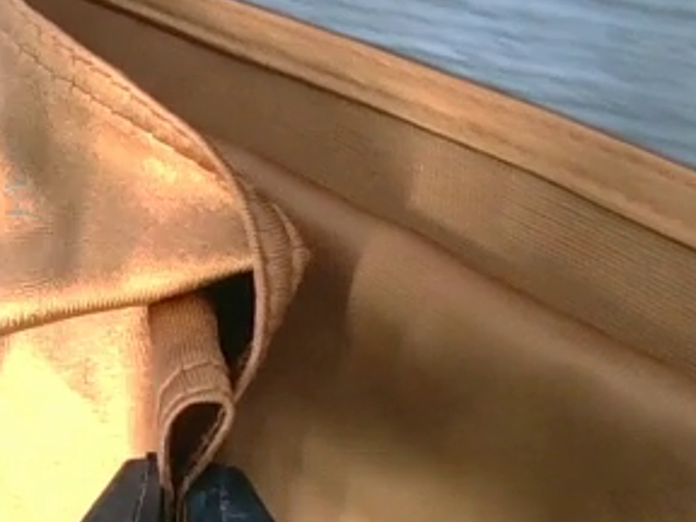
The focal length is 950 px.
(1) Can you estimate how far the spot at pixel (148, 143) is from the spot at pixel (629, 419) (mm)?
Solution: roughly 77 millimeters
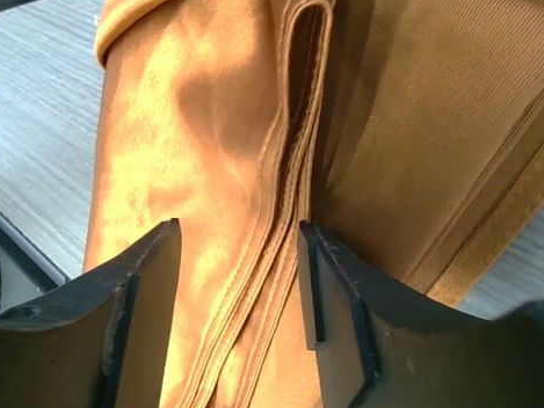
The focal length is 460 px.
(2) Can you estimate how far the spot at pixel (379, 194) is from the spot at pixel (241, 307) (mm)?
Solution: roughly 73 millimeters
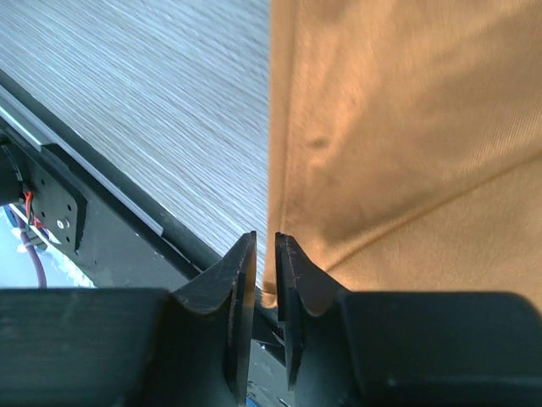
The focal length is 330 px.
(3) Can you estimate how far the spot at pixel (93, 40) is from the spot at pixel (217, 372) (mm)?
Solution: roughly 232 millimeters
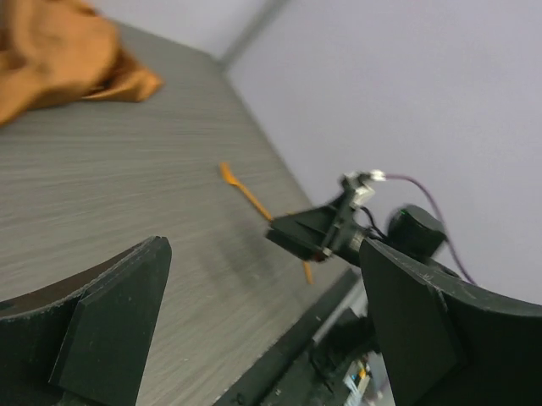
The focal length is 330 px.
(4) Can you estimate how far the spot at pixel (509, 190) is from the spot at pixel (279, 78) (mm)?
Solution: roughly 614 millimeters
